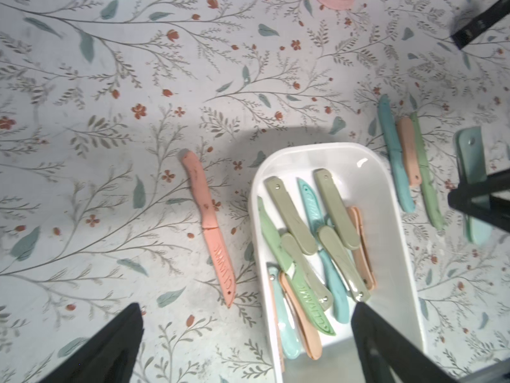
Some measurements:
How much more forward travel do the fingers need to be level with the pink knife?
Around 136 millimeters to go.
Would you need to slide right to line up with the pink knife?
No
